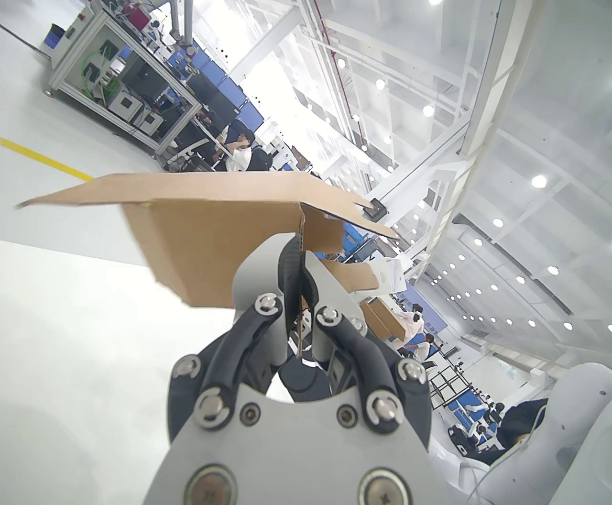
Query: Looking at this photo, what's the depth of the spot at x=473, y=361?
Result: The depth is 6.86 meters.
Query: How far back from the lens is the spot at x=379, y=164?
Result: About 8.48 meters from the camera.
Query: How far off is the spot at x=222, y=126 from whoever took this picture?
Result: 2.85 meters or so.
Query: From this vantage point, how far off is the spot at x=175, y=118?
Result: Roughly 2.86 meters.
Query: I want to know how far the spot at x=163, y=416 is from the camera.
Result: It's 0.38 meters away.
Query: Estimate the camera's range to the spot at x=467, y=422.
Result: Around 5.33 meters.
Query: How far from the spot at x=175, y=118 is the spot at x=222, y=126?
Result: Estimated: 0.64 meters.
